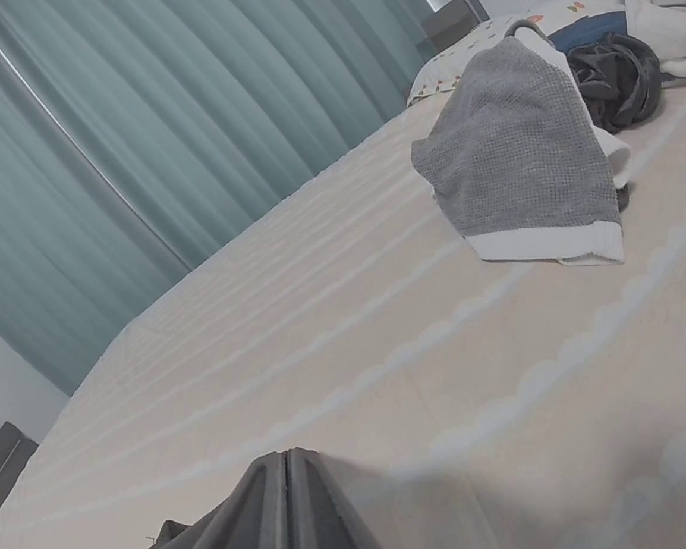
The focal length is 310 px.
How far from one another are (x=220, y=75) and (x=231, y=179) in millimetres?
474

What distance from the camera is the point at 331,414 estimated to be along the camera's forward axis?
8.38 inches

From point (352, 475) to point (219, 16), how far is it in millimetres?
1596

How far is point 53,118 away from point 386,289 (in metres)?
1.763

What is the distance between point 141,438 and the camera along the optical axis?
0.322 m

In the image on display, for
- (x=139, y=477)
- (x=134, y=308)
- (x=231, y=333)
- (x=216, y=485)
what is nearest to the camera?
(x=216, y=485)

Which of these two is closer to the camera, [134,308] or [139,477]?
[139,477]

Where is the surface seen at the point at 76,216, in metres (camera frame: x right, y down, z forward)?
(-1.369, -0.337, 1.226)

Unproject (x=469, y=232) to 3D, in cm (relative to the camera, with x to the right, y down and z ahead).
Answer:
(11.3, -3.8, 27.2)

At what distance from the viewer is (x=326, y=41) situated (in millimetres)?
1190

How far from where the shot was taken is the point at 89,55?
3.077 ft

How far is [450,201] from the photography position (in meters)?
0.287

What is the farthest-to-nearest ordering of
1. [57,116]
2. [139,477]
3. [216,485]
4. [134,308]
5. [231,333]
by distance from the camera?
[134,308]
[57,116]
[231,333]
[139,477]
[216,485]

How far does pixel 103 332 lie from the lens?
153.2 centimetres

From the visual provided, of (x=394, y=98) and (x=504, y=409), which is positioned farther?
(x=394, y=98)

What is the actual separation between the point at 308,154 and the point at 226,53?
22.96 inches

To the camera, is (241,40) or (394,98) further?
(394,98)

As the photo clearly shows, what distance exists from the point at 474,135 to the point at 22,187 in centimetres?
203.1

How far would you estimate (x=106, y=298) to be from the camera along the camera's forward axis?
56.89 inches

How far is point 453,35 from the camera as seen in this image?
1056 mm

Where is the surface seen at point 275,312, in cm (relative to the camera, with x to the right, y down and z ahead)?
(-8.8, 5.0, 39.9)

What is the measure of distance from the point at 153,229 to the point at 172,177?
287 millimetres

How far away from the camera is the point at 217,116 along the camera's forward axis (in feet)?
3.978
